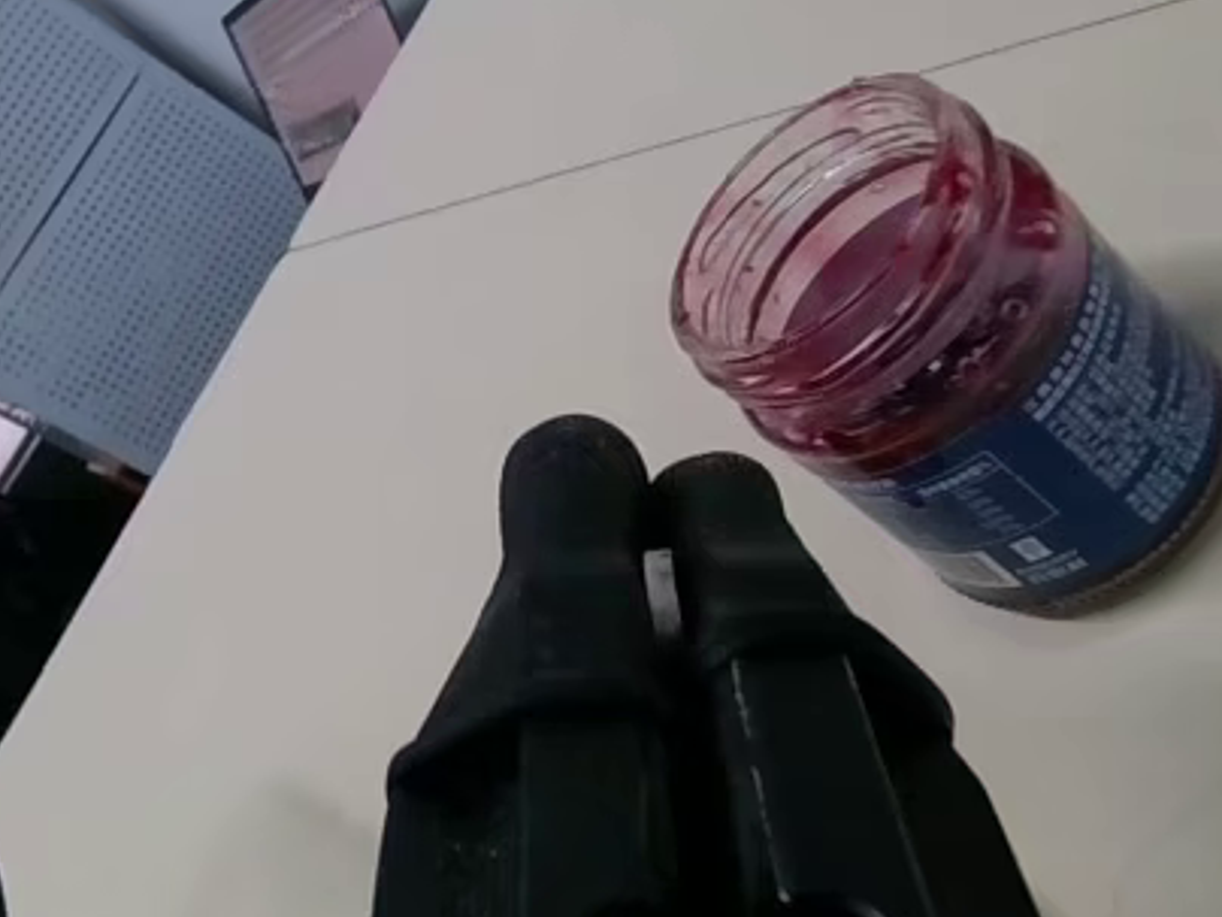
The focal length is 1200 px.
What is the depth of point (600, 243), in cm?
40.4
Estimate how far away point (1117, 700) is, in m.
0.19
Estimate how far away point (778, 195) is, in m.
0.19
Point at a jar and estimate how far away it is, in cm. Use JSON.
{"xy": [945, 334], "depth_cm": 15.8}
